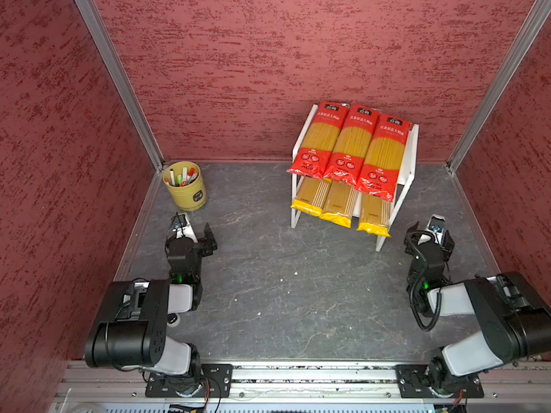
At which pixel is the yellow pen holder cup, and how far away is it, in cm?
(185, 184), 95.3 cm
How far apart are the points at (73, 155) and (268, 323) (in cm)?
67.1
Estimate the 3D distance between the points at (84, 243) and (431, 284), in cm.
90.1
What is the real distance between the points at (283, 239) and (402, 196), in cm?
42.0
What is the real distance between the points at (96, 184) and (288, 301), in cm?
64.5
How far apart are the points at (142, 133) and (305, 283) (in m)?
0.787
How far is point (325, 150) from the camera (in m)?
0.766
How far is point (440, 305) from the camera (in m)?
0.627
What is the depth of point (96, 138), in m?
0.887
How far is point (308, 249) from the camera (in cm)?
99.1
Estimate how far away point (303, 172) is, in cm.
72.9
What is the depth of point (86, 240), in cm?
83.7
